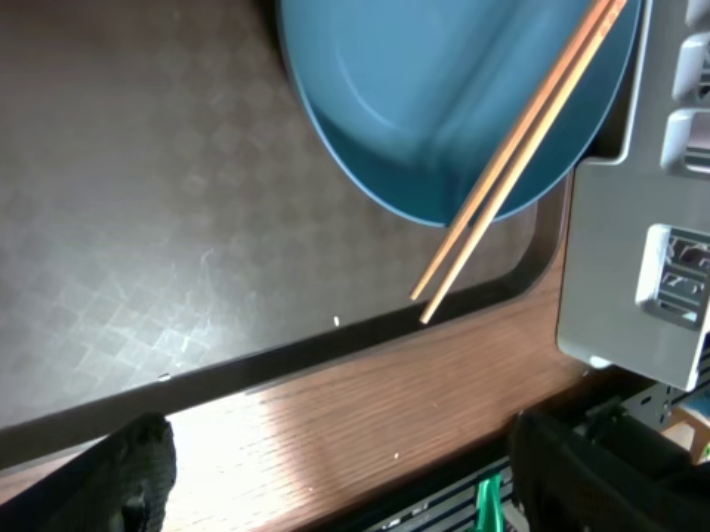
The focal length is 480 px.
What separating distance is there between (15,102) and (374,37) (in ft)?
0.527

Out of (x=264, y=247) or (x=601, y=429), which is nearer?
(x=264, y=247)

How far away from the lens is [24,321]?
204 mm

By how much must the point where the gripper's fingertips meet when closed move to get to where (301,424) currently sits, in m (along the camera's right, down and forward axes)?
(-0.030, 0.067, 0.207)

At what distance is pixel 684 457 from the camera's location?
0.384m

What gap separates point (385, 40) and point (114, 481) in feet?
0.754

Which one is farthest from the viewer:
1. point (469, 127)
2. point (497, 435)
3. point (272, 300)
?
point (497, 435)

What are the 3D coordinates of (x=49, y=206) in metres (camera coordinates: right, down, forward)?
(-0.128, -0.025, 0.195)

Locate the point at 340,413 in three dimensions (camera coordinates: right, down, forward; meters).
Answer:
(-0.010, 0.097, 0.315)

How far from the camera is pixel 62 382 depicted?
220 millimetres

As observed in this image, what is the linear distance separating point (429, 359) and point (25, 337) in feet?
0.790

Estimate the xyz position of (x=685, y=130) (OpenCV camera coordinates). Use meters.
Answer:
(0.195, -0.080, 0.289)

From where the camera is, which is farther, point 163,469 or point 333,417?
point 333,417

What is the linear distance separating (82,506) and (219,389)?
196 millimetres

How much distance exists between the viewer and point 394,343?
30.0 centimetres

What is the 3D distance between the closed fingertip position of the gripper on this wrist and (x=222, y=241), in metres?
0.161

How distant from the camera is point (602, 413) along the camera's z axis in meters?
0.427

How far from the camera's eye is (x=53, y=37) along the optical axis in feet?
0.585

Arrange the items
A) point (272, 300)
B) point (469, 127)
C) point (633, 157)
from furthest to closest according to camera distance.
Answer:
point (633, 157), point (469, 127), point (272, 300)

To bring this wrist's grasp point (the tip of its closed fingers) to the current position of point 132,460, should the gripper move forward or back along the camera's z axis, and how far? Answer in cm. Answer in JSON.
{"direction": "back", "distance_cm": 1.8}

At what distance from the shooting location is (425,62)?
0.257 meters

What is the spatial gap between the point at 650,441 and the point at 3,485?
44.7 centimetres

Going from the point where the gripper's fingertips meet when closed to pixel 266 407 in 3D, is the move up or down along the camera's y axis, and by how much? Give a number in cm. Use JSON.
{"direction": "down", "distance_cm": 5.1}

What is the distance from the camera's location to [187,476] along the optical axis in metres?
0.273

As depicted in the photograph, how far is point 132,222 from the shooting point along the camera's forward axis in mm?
213

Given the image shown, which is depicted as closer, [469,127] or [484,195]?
[484,195]

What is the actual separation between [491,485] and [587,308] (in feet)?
0.518
